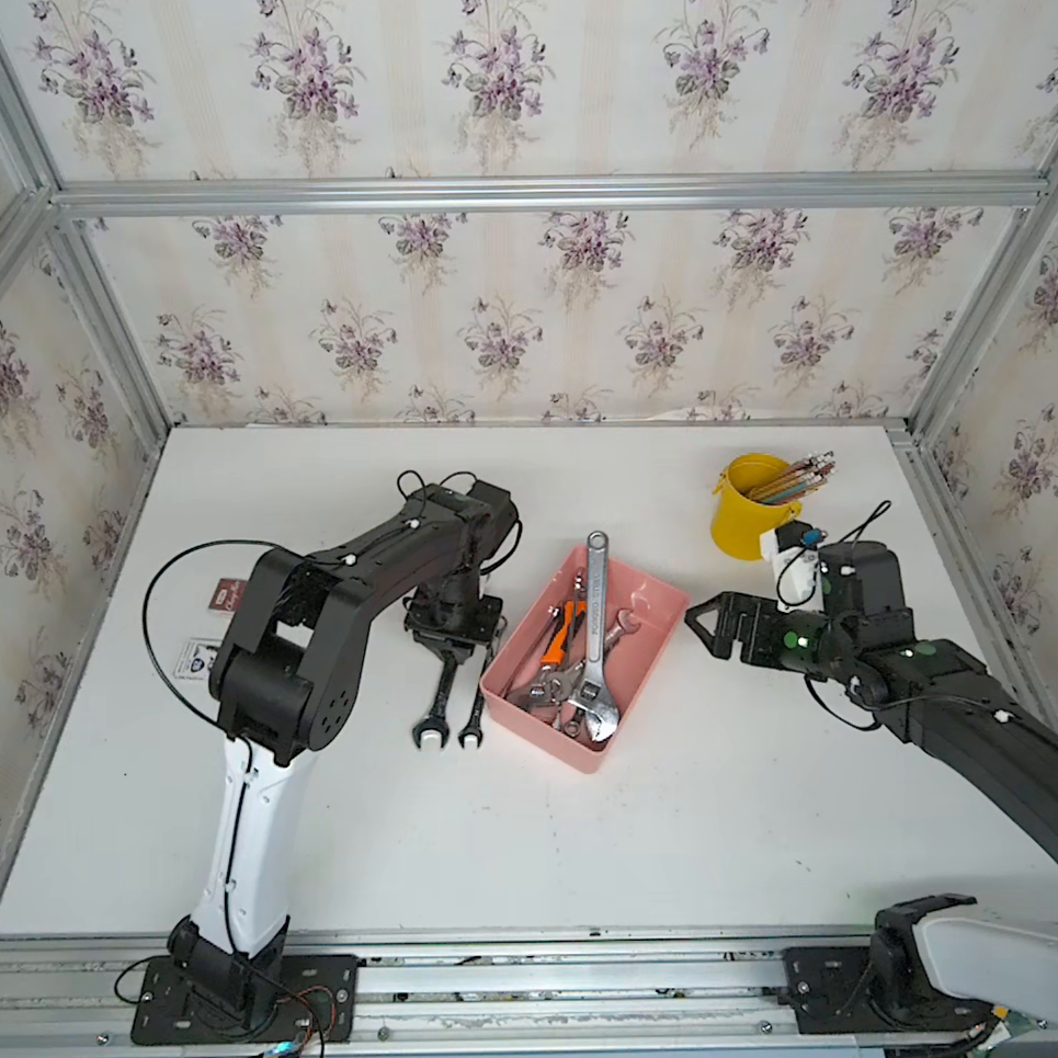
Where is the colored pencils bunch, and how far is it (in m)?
(799, 479), 0.963 m
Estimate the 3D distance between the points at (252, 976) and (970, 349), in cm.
116.3
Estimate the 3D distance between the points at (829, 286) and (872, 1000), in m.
0.848
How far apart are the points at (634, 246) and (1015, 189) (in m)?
0.455
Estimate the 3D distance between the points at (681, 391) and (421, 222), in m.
0.470
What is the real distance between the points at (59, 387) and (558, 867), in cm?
83.5
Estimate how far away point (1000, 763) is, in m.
0.528
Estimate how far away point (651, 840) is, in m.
0.845
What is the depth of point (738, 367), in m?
1.211
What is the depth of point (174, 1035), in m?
0.724
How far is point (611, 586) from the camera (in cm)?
97.9
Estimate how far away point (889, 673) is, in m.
0.616
